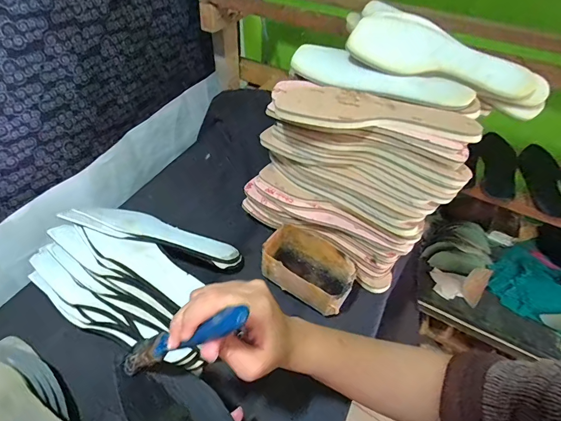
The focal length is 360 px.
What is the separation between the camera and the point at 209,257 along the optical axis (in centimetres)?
52.0

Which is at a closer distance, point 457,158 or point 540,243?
point 457,158

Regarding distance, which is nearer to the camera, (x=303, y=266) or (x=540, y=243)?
(x=303, y=266)

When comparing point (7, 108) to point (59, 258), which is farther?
point (7, 108)

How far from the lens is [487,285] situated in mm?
859

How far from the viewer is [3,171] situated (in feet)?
1.948

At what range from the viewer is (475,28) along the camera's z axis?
2.356 ft

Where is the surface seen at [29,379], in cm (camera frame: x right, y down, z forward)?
(-29.2, 19.6, 39.6)

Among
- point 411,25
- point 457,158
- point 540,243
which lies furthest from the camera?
point 540,243

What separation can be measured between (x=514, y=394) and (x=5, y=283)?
2.616 feet

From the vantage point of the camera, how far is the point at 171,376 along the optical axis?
333mm

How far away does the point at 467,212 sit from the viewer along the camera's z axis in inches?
39.90

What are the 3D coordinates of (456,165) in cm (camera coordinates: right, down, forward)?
(20.3, -5.3, 42.9)

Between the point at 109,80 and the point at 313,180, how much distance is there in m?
0.511

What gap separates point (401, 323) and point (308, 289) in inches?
24.93

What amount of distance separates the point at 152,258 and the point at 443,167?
38.8 cm

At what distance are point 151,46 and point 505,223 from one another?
1.004 meters

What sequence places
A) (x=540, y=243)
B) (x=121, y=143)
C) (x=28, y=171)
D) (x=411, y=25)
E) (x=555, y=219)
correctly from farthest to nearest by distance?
(x=540, y=243)
(x=121, y=143)
(x=555, y=219)
(x=28, y=171)
(x=411, y=25)

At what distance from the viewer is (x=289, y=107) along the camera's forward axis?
1.342ft

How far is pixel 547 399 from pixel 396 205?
0.790 ft

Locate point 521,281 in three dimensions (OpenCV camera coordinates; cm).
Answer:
(54.8, 16.1, 86.2)

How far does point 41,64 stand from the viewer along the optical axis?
578mm

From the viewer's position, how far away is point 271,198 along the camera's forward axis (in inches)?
21.40
